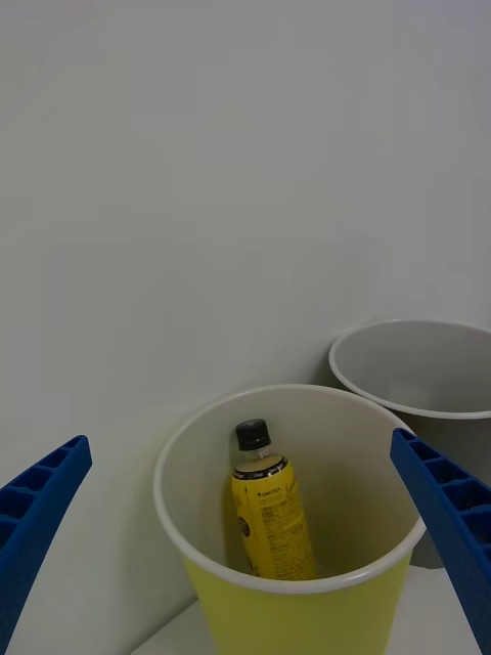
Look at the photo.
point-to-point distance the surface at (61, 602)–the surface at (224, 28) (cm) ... 49.0
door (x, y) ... not in this picture
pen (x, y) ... can't see any pen
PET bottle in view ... yes
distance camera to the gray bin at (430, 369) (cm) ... 51.4
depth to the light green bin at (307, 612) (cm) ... 23.3
